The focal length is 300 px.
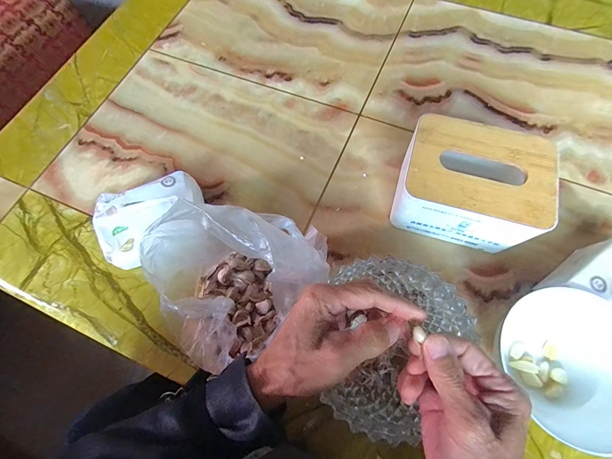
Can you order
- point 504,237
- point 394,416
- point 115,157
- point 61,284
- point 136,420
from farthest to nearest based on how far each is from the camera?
point 115,157 → point 61,284 → point 504,237 → point 394,416 → point 136,420

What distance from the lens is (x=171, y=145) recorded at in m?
0.47

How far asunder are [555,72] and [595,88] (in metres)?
0.06

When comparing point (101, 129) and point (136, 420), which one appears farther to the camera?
point (101, 129)

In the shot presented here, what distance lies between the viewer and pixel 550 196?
31.9cm

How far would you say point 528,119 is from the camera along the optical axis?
1.549 ft

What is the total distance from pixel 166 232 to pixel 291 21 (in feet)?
1.72

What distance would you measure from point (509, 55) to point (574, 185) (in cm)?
26.0

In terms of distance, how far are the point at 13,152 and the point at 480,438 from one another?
0.69 meters

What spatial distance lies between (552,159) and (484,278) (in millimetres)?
154

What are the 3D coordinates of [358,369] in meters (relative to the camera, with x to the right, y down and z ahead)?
(0.059, 0.156, 0.336)

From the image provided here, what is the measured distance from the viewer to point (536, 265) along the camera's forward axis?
1.249 feet

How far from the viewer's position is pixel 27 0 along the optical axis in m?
0.75

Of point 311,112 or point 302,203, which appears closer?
point 302,203

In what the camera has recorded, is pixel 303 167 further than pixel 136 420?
Yes

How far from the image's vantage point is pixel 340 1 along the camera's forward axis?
58.9cm

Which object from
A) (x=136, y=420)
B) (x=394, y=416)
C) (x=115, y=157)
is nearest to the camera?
(x=136, y=420)

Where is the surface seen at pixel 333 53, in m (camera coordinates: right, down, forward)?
(0.049, -0.312, 0.536)

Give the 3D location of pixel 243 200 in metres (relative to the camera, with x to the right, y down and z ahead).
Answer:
(-0.088, -0.041, 0.428)

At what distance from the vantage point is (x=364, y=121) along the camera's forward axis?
1.569 ft

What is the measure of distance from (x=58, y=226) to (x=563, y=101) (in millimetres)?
789

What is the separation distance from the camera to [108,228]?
35.5 cm

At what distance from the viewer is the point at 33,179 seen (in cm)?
46.6
